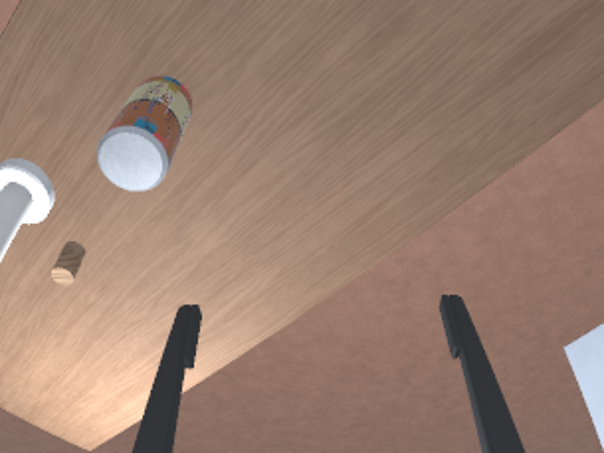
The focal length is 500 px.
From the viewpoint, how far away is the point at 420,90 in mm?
496

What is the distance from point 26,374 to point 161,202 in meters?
0.544

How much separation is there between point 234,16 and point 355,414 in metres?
1.979

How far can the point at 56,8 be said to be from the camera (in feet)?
1.424

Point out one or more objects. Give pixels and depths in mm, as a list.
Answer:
- cylinder (68, 264): 596 mm
- can (145, 135): 396 mm

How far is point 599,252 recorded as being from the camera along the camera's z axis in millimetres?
1506

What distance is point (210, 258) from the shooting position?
0.643 m

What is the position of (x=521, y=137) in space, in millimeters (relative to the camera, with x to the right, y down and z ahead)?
(251, -103, 528)

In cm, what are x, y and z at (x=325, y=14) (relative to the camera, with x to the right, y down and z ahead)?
(2.1, -20.3, 44.8)

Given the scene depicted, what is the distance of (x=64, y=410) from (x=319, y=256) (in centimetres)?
68.5

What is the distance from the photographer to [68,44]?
0.459 meters

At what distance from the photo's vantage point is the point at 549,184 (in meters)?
1.337

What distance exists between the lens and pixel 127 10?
0.441 metres

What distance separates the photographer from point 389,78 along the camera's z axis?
489 mm
